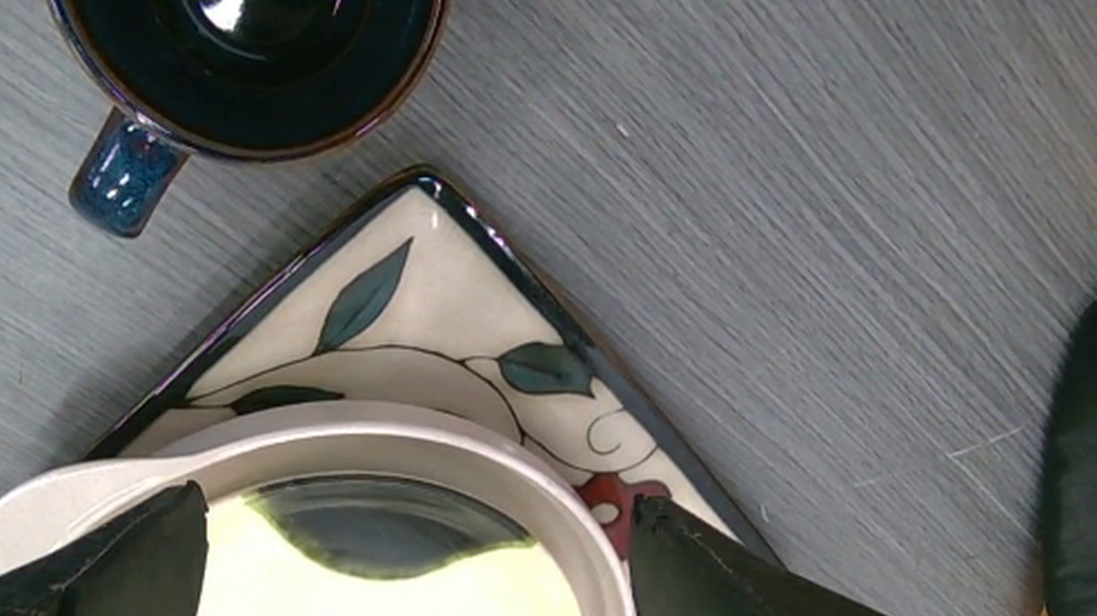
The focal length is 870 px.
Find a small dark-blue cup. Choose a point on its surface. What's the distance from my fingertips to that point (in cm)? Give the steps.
Where the fingertips would meet: at (414, 511), depth ≈ 14.9 cm
Small dark-blue cup: at (252, 16), depth ≈ 19.5 cm
Ahead = object depth - fingertip depth = 19.5 - 14.9 = 4.6 cm
Right of the fingertips ≈ -3.7 cm
Down from the fingertips ≈ -10.5 cm
Distance = sqrt(ahead^2 + right^2 + down^2) = sqrt(4.6^2 + (-3.7)^2 + (-10.5)^2) = 12.0 cm
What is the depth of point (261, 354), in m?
0.228
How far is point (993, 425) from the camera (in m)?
0.298
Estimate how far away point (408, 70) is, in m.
0.146
